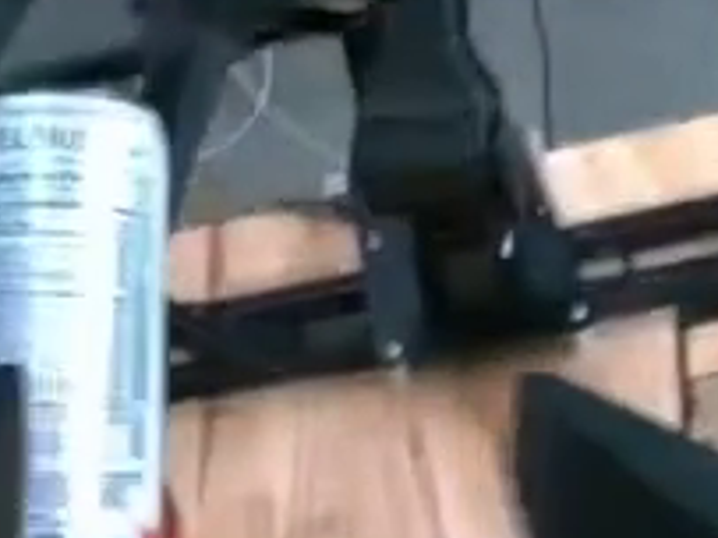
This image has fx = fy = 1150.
So how far away from us is the point at [291, 398] in this picture? (in cm) Round it. Spell it out.
sixty-nine centimetres
The point at [634, 26] and the point at [468, 253]: which one is nearer to the camera?
the point at [468, 253]
the point at [610, 419] further than 6 centimetres from cam
True or false?
true
Determine the distance from the point at [189, 115] to the point at [383, 426]. (in cm) Round it. Spell it out.
thirty-seven centimetres
Distance between the point at [634, 26] and the point at [284, 288] please
(in cm) Round it. Spell it out.
two hundred five centimetres
Is the point at [383, 426] less than 100 centimetres away from where the picture was taken? True or false?
true
